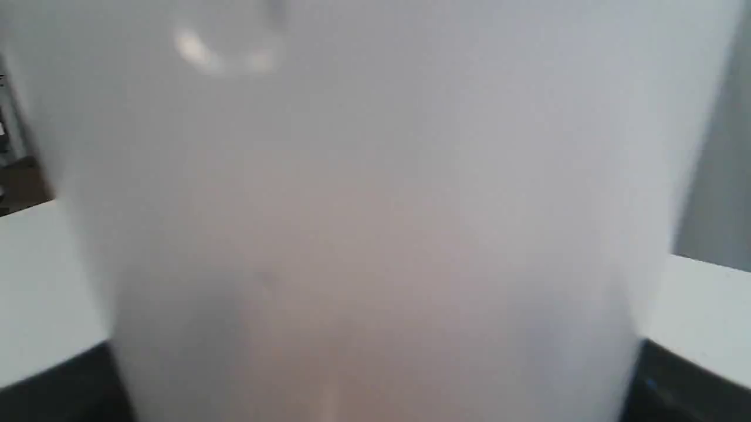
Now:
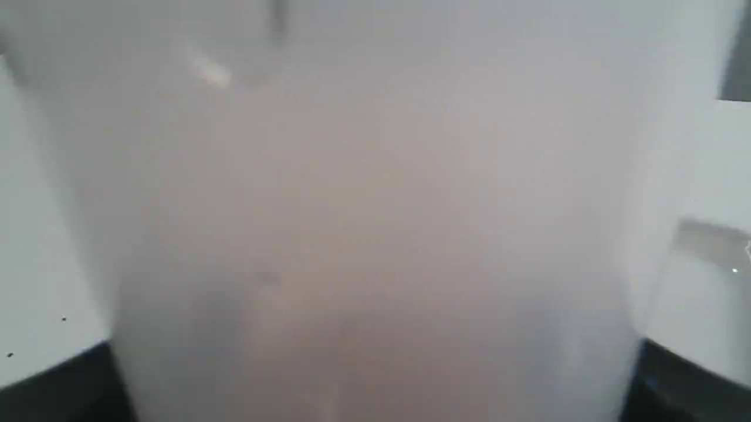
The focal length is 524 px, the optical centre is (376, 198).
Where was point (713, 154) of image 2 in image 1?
out of view
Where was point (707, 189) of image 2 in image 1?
out of view
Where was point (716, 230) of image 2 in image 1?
out of view
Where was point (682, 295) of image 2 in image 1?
out of view
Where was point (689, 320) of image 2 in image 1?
out of view
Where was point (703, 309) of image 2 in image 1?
out of view
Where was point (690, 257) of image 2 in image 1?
out of view
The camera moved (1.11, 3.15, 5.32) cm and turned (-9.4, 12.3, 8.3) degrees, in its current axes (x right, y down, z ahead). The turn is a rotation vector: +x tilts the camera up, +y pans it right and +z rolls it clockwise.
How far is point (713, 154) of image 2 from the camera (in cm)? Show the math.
Match in image 1: out of view, so can't triangulate
Depth by eye ≈ 32.1 cm
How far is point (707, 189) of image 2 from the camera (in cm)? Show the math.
Match in image 1: out of view, so can't triangulate
Depth by eye ≈ 28.9 cm
